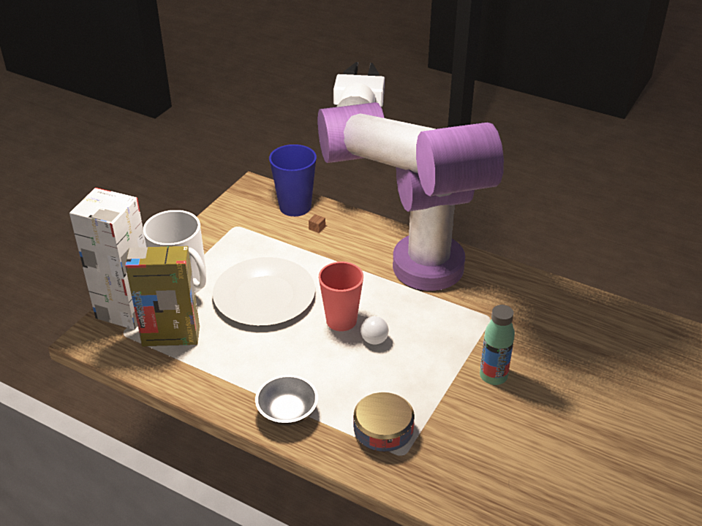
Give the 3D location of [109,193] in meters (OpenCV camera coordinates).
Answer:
(-0.360, -0.103, 1.369)

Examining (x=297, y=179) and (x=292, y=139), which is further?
(x=292, y=139)

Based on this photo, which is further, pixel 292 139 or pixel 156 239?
pixel 292 139

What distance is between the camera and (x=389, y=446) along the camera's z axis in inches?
49.46

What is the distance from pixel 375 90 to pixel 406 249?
0.32 meters

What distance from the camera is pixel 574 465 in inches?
49.25

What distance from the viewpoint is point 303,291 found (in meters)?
1.50

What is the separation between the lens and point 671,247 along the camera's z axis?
277.9 cm

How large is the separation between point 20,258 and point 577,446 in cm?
197.5

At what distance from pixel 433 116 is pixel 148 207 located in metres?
1.10

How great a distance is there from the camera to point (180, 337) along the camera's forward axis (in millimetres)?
1414

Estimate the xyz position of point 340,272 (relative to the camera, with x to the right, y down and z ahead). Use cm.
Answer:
(-1.7, 1.5, 144.2)

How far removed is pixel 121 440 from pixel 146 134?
138.1 centimetres

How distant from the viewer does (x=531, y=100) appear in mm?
3442

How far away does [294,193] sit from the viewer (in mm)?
1635

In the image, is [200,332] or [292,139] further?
[292,139]

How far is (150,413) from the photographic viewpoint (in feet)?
7.48
